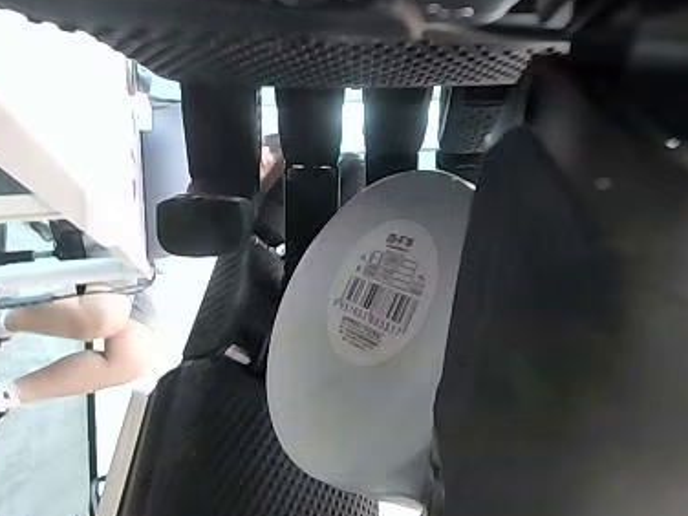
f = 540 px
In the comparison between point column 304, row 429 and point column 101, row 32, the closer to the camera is point column 101, row 32.
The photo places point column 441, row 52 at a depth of 0.068 meters.
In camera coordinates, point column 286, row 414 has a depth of 0.113 meters.
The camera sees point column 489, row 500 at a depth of 0.059 meters.
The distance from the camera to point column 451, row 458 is 0.064 meters.
